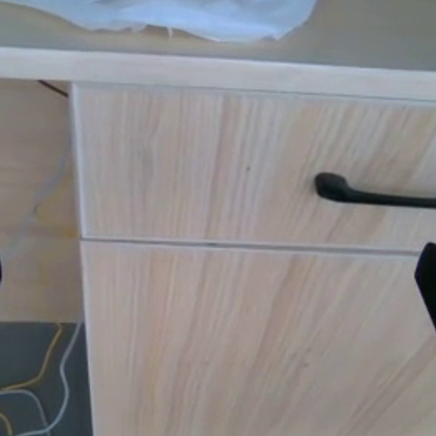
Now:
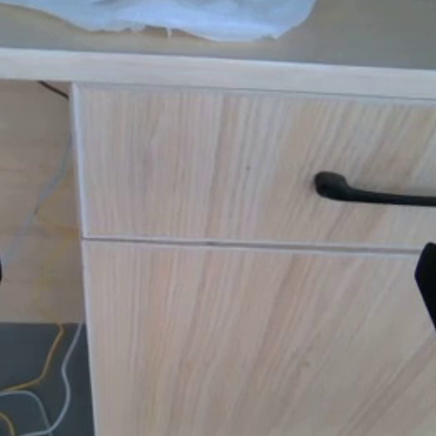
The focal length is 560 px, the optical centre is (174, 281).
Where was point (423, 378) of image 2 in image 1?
[422, 379]
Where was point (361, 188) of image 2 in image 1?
[362, 190]
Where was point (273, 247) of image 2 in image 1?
[273, 248]
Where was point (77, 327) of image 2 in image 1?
[76, 326]
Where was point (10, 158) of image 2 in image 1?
[9, 157]
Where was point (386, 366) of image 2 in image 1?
[385, 368]
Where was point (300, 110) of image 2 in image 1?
[301, 111]
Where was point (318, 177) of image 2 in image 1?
[318, 178]
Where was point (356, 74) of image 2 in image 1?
[358, 75]
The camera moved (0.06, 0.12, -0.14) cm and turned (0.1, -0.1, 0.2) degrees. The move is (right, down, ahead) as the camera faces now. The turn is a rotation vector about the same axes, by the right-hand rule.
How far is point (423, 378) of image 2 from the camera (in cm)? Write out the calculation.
In image 1: (422, 379)
Lens distortion: small
Without the rotation = (422, 379) rotated by (-0.1, 0.1, -0.2) degrees = (424, 379)
Disparity in x = 424 - 423 = 1 px, too small to triangulate
Depth by eye: about 59.4 cm
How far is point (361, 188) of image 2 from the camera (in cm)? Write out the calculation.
In image 1: (362, 190)
Lens distortion: small
Without the rotation = (362, 190) rotated by (-0.1, 0.1, -0.2) degrees = (363, 190)
Disparity in x = 363 - 361 = 2 px, too small to triangulate
Depth by eye: about 38.6 cm
